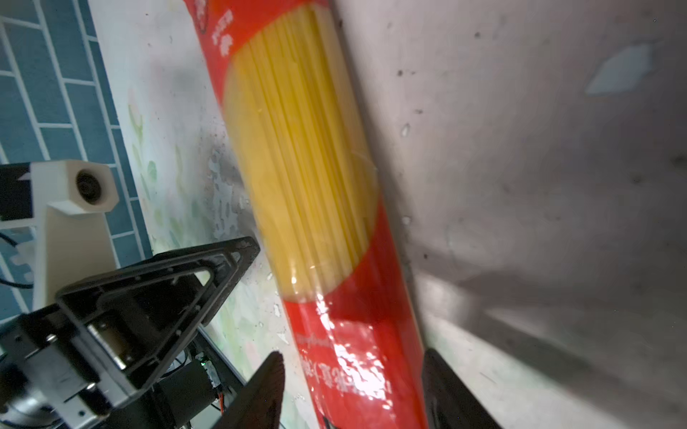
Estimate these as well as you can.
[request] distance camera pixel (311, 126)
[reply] Somewhere near 9.3 cm.
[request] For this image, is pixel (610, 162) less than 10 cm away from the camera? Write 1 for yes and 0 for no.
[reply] 1
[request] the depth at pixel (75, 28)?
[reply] Estimated at 37.8 cm.
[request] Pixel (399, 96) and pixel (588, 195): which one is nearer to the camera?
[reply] Looks like pixel (588, 195).
